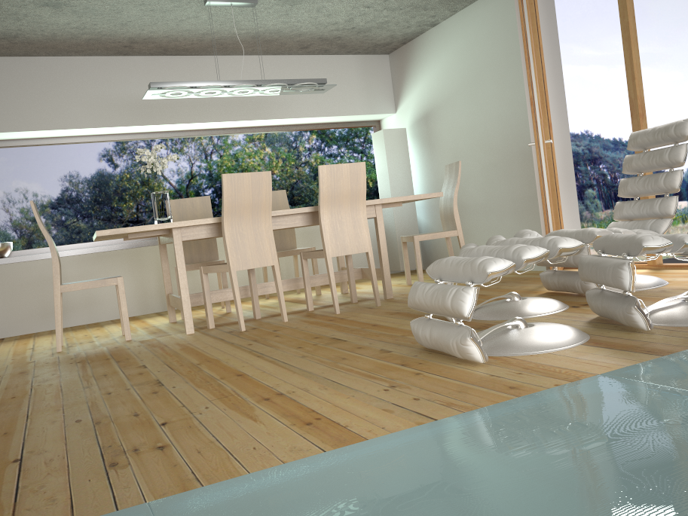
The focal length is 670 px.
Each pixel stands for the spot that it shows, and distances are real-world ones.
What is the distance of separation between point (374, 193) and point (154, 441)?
602 cm

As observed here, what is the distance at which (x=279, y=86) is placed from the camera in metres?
5.20

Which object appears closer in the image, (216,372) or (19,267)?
(216,372)

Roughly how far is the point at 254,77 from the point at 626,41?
144 inches

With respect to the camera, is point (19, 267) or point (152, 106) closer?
point (19, 267)

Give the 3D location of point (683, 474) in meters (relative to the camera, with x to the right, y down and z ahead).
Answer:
(0.68, 0.44, 1.34)

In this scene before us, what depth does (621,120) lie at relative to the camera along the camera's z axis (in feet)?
63.5

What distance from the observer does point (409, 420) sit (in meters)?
1.94

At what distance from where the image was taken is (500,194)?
6.02 metres

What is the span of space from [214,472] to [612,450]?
0.97 meters

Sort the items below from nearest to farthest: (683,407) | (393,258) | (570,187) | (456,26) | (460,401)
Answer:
1. (683,407)
2. (460,401)
3. (570,187)
4. (456,26)
5. (393,258)

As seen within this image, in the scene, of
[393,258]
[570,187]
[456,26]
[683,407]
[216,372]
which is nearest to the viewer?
[683,407]

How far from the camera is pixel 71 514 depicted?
1572 millimetres

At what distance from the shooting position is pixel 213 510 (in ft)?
4.87

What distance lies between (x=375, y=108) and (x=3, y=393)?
517 centimetres

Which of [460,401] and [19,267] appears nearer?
[460,401]

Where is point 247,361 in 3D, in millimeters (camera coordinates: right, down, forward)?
(-462, 498, 3220)

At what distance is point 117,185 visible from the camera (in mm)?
6707

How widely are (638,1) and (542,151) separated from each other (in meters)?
1.22

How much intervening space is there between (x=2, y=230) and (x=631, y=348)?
5.75 m

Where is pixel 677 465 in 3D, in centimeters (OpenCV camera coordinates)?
(69, 43, 138)

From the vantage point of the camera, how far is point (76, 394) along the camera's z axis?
298 cm

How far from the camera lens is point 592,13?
1912 centimetres
